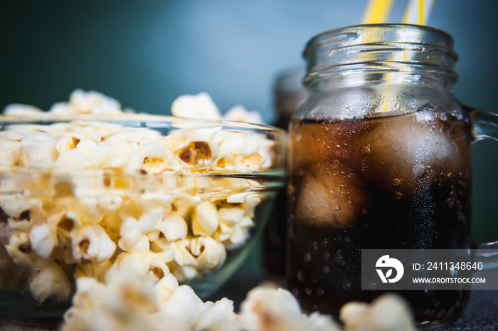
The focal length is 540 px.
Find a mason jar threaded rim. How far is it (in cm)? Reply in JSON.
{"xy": [381, 52], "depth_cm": 23.5}
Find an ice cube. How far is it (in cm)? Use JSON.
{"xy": [409, 151], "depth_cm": 22.3}
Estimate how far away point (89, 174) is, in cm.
20.4
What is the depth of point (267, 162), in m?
0.249
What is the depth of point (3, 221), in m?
0.211
